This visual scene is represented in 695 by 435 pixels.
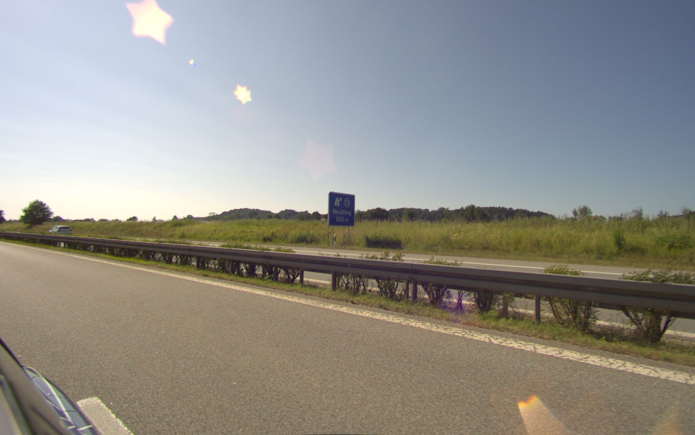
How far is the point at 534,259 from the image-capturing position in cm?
1686

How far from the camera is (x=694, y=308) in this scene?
3.87 metres

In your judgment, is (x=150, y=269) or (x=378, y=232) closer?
(x=150, y=269)

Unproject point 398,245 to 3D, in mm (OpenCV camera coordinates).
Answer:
(4086, 2039, 26029)

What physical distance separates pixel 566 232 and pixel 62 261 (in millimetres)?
25218

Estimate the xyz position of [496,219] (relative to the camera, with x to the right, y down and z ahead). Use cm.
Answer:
(1138, 26, 2664)

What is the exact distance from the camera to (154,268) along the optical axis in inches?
471

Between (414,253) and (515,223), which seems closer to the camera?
(414,253)

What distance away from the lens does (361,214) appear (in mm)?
28628

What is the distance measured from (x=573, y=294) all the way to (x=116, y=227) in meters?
73.7

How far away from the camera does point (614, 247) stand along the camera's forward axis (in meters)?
18.0

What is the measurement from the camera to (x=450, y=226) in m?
30.7

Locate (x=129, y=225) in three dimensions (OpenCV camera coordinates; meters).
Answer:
(-37.06, 1.52, 62.91)

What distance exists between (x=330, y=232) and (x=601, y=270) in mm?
21684

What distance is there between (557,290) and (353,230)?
91.7 ft

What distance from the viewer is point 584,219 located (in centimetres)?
2400

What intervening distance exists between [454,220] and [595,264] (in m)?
14.7

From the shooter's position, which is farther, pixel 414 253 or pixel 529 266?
pixel 414 253

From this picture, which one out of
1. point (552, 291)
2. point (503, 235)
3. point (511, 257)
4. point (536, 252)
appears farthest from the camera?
point (503, 235)

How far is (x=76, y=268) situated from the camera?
41.7 ft

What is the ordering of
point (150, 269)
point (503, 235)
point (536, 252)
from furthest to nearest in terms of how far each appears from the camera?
1. point (503, 235)
2. point (536, 252)
3. point (150, 269)

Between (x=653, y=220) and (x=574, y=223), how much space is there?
14.3ft

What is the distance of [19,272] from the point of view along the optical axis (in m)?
11.7
